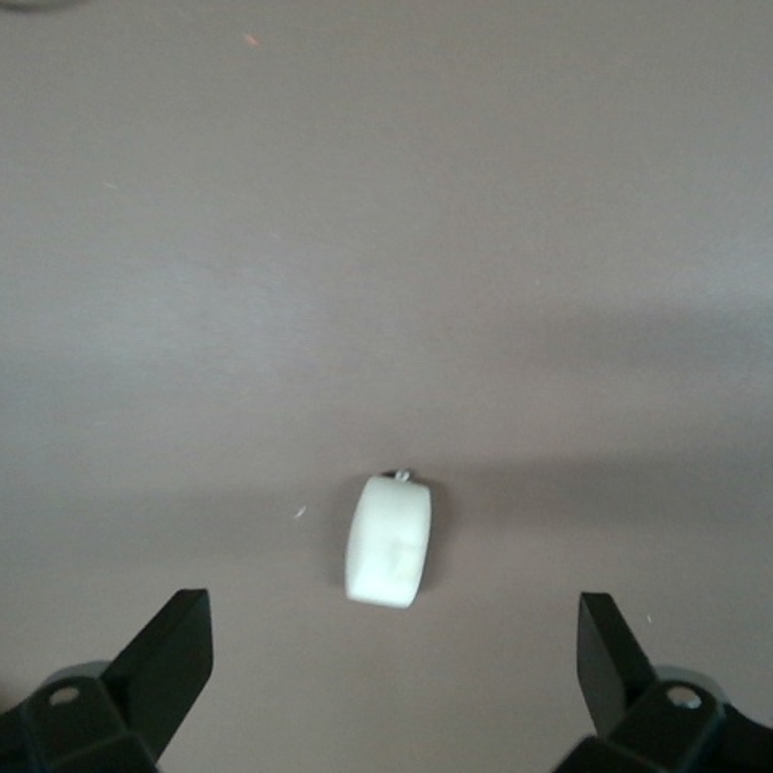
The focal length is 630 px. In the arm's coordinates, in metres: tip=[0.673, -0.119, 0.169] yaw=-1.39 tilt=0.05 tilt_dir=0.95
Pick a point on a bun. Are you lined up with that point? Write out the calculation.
Bun: at (390, 545)
Where the gripper would land: (422, 504)
Offset right in the picture ≈ -0.016 m
Offset up in the picture ≈ -0.018 m
Picture right, in the arm's axes = (cos(yaw), sin(yaw)) = (cos(-1.39), sin(-1.39)) = (0.180, -0.984)
Picture up, in the arm's axes = (-sin(yaw), cos(yaw)) = (0.984, 0.180)
Move = offset right × picture right + offset up × picture up = -0.016 × (0.180, -0.984) + (-0.018) × (0.984, 0.180) = (-0.021, 0.013) m
New position = tip + move = (0.673, -0.119) + (-0.021, 0.013) = (0.652, -0.106) m
Length of the move = √((-0.021)² + 0.013²) = 0.025 m
Lined up (within 0.02 m)? 0.025 ≥ 0.02, so no
